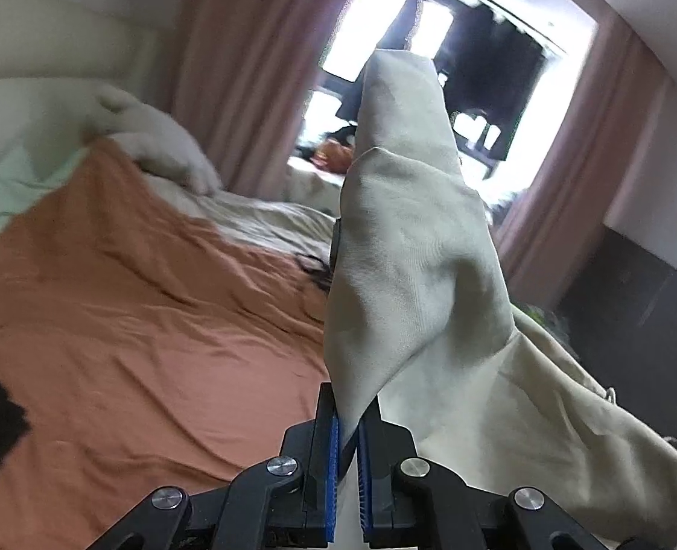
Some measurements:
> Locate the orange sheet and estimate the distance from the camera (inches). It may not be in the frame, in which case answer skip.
<130, 336>, 25.2 in
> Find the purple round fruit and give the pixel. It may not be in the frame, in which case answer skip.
skip
